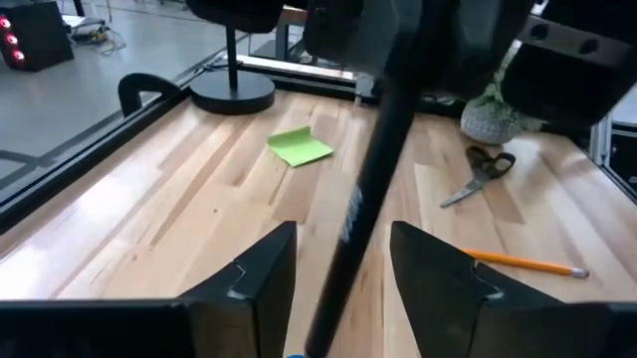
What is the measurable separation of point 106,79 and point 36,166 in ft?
4.28

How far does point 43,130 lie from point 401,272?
2671 mm

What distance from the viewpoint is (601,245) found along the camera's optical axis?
0.39m

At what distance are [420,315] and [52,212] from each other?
40.2 cm

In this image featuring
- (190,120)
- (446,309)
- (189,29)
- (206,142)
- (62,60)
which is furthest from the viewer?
(189,29)

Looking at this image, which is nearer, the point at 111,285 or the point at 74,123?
the point at 111,285

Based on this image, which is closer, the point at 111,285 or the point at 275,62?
the point at 111,285

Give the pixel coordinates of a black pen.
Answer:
(373,170)

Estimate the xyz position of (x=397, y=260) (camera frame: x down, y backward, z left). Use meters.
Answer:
(0.024, -0.098, -0.023)

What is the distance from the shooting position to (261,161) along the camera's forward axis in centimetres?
45.5

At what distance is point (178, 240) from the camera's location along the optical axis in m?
0.33

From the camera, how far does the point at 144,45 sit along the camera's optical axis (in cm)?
355.1

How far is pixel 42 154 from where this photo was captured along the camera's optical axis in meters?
1.84

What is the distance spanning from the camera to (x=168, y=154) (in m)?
0.45

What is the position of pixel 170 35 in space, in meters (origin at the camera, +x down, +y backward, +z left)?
(-1.800, -3.927, 1.841)

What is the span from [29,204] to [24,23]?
10.717ft

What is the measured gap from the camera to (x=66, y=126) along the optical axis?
6.872 ft

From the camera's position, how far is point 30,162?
1779 mm
